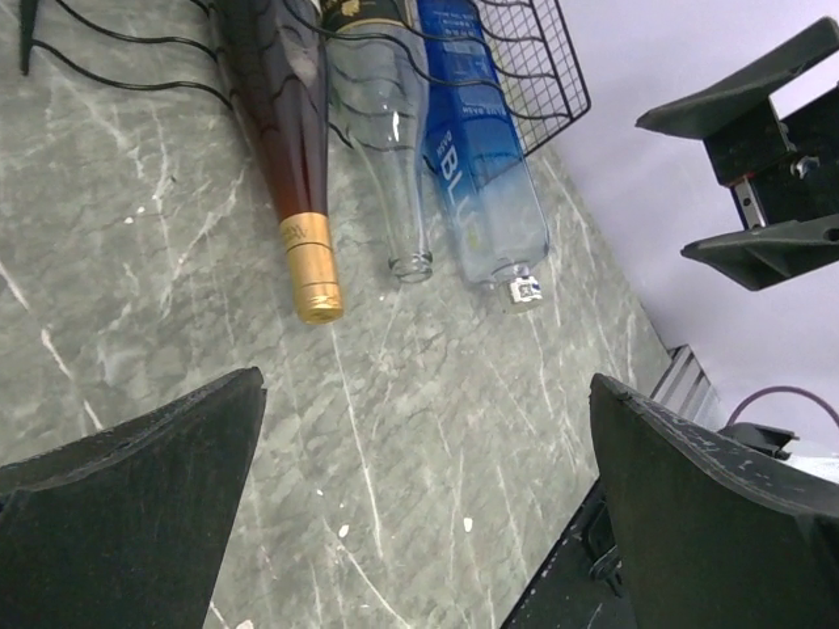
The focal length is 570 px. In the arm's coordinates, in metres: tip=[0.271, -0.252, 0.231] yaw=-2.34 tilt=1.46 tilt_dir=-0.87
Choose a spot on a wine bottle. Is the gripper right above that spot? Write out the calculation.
Wine bottle: pixel (274, 49)
Spot straight below the gripper: (166, 510)
Error right in the picture ~ -0.028 m (measured in the arm's xy plane; from this camera angle, the point appears right of the landing spot)
Error up in the picture ~ 0.265 m
Picture right, in the arm's axes = (cos(yaw), sin(yaw)) = (cos(-2.34), sin(-2.34)) = (-0.696, -0.718)
Picture up, in the arm's axes = (-sin(yaw), cos(yaw)) = (0.718, -0.696)
Move = error right * picture right + error up * picture up = -0.028 * (-0.696, -0.718) + 0.265 * (0.718, -0.696) = (0.210, -0.164) m
New position = tip + move = (0.271, -0.252) + (0.210, -0.164) = (0.481, -0.416) m
Length of the move = sqrt(0.210**2 + (-0.164)**2) = 0.266 m
Lined up (within 0.02 m)? 0.266 >= 0.02, so no
